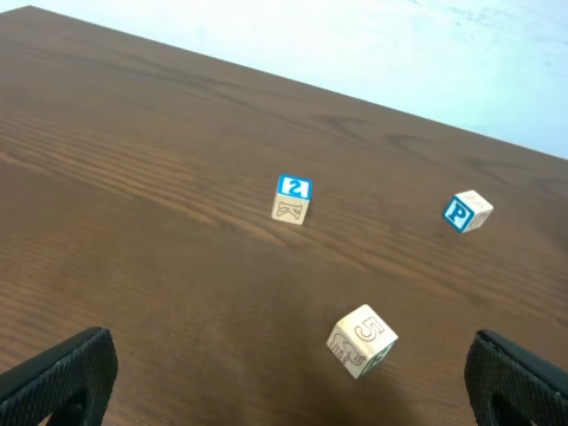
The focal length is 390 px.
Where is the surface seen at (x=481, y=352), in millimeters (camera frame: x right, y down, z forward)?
(46, 32, 88)

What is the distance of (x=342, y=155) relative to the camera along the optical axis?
0.454 meters

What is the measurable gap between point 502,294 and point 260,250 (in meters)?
0.215

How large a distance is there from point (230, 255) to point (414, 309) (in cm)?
15.3

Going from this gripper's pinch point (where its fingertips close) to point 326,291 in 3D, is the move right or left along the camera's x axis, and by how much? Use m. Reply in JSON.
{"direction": "right", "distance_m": 0.032}

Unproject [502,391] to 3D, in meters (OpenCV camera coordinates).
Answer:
(0.046, 0.037, 0.079)

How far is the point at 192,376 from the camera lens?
0.754ft

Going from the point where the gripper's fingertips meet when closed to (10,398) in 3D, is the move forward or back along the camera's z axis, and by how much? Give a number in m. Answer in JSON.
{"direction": "back", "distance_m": 0.033}

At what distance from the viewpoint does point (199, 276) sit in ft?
0.938

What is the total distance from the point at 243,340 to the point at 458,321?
172mm

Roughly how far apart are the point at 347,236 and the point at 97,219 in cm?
21.1

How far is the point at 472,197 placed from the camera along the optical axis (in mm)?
384

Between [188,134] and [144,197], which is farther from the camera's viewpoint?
[188,134]

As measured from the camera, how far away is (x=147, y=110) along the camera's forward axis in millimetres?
445

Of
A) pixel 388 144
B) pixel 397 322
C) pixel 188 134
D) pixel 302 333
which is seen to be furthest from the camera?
pixel 388 144

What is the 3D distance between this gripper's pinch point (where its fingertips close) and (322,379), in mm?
168

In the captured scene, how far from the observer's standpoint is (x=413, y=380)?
0.839 ft

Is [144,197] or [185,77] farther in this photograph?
[185,77]

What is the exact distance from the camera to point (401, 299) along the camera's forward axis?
0.307 m

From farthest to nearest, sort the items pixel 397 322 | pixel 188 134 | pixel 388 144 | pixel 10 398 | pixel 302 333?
1. pixel 388 144
2. pixel 188 134
3. pixel 397 322
4. pixel 302 333
5. pixel 10 398

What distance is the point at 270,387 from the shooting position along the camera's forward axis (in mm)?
234

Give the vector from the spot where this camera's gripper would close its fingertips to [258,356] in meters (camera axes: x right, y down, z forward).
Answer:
(-0.017, 0.059, 0.152)

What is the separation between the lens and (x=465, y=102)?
581 mm

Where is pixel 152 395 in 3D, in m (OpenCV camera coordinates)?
(-0.075, 0.104, 0.218)

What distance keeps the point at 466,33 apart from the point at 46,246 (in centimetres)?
56.4

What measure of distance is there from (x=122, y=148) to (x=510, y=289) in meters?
0.389

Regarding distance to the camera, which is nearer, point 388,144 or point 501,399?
point 501,399
